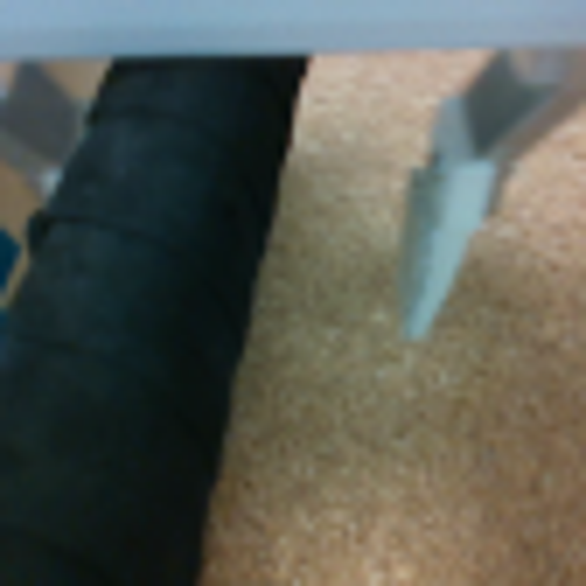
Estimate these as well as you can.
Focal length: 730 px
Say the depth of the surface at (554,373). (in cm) 22.5 cm.
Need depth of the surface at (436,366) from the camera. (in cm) 23.9 cm.
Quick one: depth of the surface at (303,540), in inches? 8.7 in.
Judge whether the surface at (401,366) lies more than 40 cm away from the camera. No.
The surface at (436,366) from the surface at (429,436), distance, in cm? 2.4 cm.
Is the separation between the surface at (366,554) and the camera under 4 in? No.
